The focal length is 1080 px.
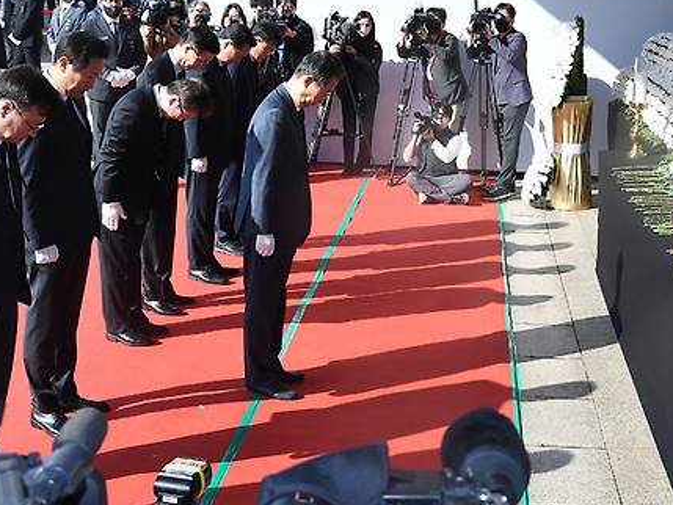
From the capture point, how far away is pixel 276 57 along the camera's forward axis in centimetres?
1149

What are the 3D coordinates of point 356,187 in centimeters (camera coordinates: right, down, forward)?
(22, -69, 1149)

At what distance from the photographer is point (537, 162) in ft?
35.4

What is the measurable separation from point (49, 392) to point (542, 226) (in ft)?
18.7

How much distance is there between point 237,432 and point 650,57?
630 cm

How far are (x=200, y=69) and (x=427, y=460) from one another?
386cm

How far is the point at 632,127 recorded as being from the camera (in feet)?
29.8

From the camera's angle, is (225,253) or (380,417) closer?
(380,417)

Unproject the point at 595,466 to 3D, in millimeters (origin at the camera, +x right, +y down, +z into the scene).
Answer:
(1275, 1055, 5305)

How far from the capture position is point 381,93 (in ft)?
40.3

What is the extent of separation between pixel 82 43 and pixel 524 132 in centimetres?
721

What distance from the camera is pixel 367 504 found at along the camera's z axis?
1559 millimetres

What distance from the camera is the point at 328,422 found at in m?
5.76

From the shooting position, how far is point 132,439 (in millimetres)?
5459

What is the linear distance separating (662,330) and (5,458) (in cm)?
463

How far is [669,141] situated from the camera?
771 cm

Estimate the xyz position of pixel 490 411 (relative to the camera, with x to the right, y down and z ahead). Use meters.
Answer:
(0.25, 0.26, 1.74)

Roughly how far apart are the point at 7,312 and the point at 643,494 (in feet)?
9.82

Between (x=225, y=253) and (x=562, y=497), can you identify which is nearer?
(x=562, y=497)

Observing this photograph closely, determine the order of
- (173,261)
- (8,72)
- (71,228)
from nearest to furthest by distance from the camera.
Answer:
(8,72)
(71,228)
(173,261)

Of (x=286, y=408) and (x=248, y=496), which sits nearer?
(x=248, y=496)

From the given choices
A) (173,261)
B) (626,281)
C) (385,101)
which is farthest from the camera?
(385,101)

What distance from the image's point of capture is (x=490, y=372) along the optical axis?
6.55 metres
